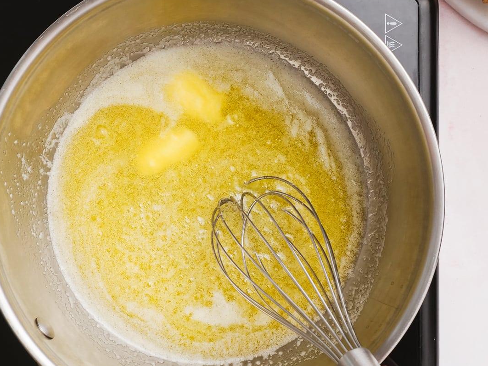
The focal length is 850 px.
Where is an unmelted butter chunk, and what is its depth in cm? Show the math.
Location: (167, 150)
Edges: (137, 167), (195, 135)
Span in the image = sqrt((195 - 137)**2 + (167 - 135)**2) = 66 px
Physical span ~ 3.2 cm
Depth = focal length * physical span / span in the image = 850 * 3.2 / 66 = 41.2 cm
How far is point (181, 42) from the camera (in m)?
0.410
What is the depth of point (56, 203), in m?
0.408
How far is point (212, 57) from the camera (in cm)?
41.5
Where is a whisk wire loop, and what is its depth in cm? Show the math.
Location: (261, 278)
Edges: (239, 198), (344, 354)
Span in the image = sqrt((344 - 239)**2 + (354 - 198)**2) = 188 px
Physical span ~ 8.8 cm
Depth = focal length * physical span / span in the image = 850 * 8.8 / 188 = 39.8 cm
